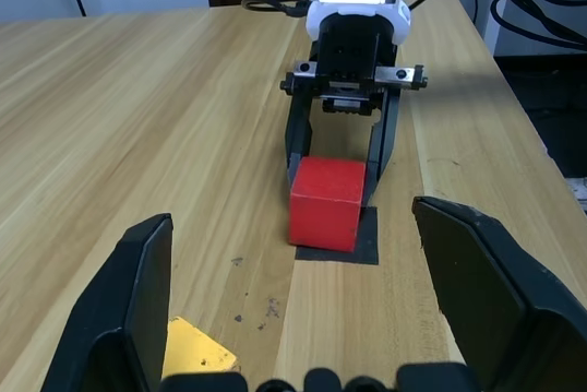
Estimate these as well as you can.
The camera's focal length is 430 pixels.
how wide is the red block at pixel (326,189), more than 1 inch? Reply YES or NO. YES.
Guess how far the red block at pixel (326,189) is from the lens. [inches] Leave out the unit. 9.8
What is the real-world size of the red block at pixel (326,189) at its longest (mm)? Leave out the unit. 55
